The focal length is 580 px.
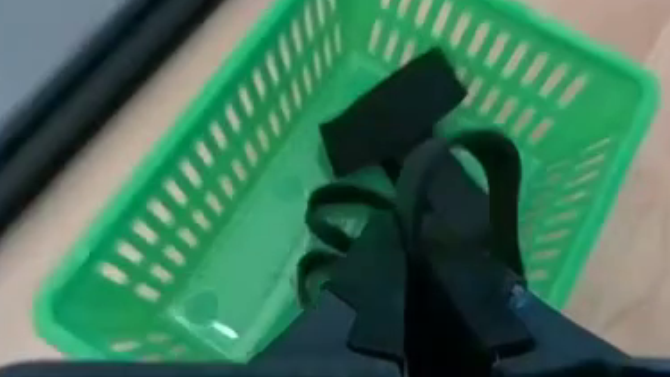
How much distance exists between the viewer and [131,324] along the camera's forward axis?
0.170 m

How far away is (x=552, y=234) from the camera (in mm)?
170

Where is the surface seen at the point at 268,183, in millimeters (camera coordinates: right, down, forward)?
(-24, -2, 211)

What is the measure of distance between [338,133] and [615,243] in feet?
0.353

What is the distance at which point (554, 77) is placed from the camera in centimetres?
18.3

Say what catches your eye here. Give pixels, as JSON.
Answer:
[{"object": "black rubber band", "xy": [506, 186]}]

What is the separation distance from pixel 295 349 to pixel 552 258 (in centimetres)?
11.7

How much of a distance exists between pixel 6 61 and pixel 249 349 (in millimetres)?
1164

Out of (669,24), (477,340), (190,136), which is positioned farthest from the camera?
(669,24)

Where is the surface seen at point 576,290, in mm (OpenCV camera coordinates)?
(85, 35, 202)

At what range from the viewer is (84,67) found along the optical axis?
0.209 metres

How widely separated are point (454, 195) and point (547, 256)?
0.035 meters

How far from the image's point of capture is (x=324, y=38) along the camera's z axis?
0.203 m

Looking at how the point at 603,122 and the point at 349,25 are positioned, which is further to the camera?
the point at 349,25

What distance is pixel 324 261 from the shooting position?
19.7 cm

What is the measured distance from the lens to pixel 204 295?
19.8 centimetres

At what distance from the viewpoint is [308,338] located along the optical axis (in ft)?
0.208

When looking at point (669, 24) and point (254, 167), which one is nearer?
point (254, 167)
